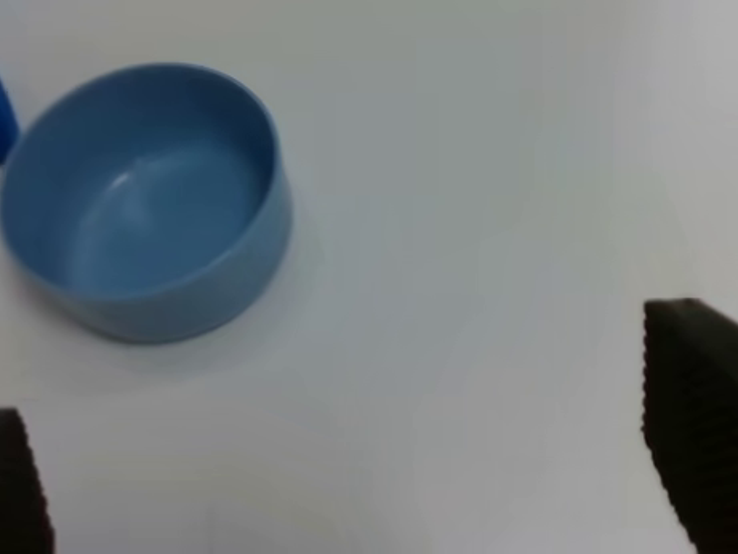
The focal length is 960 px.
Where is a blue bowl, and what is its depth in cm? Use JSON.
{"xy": [144, 202], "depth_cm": 40.3}
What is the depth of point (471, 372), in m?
0.353
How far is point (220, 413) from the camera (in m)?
0.348
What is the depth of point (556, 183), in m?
0.406
